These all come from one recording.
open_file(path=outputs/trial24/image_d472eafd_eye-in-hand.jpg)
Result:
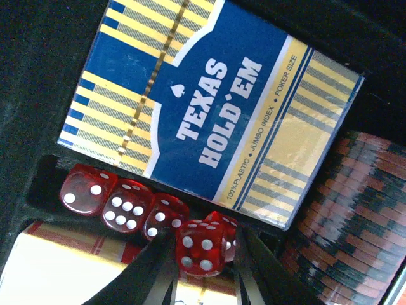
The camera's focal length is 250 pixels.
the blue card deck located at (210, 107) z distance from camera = 8 cm
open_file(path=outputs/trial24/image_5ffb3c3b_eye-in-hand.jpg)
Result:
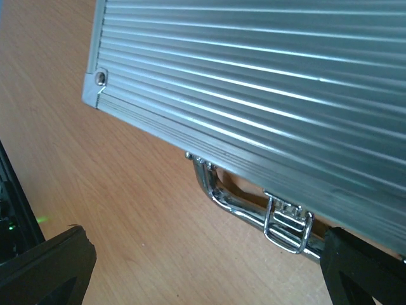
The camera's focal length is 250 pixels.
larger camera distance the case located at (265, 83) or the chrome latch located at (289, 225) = The chrome latch
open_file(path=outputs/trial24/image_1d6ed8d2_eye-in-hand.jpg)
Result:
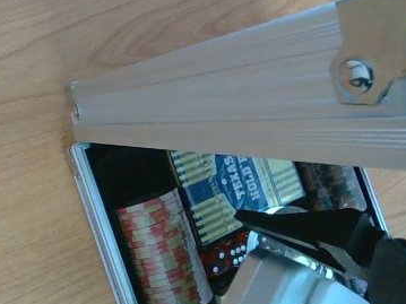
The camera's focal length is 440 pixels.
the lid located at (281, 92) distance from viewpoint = 9 cm
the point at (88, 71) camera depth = 29 cm
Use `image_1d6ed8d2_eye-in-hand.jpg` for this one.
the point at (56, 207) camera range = 27 cm
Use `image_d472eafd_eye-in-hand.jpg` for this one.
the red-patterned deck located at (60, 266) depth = 9 cm
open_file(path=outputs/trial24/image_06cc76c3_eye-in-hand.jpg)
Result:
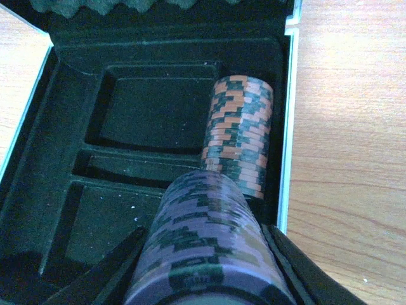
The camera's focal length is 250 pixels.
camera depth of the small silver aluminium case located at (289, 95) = 15 cm
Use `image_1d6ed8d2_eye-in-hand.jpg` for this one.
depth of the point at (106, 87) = 19 cm
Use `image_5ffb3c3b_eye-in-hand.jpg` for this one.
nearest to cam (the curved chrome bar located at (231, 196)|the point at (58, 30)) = The curved chrome bar located at (231, 196)
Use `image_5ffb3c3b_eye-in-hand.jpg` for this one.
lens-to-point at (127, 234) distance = 21 cm
